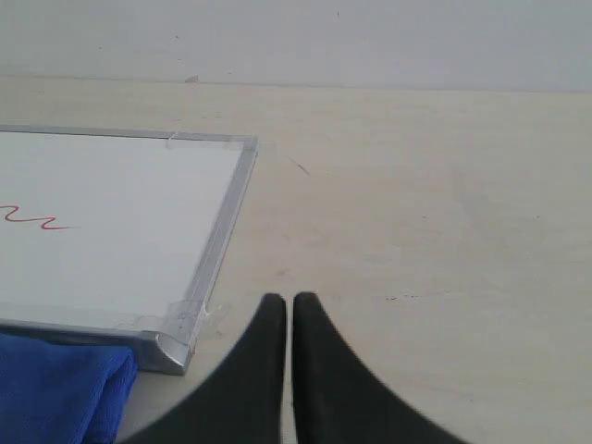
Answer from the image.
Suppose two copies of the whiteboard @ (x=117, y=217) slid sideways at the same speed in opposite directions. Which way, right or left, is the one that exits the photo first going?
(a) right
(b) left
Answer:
b
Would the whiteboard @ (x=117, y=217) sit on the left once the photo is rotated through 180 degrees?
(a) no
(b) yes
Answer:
a
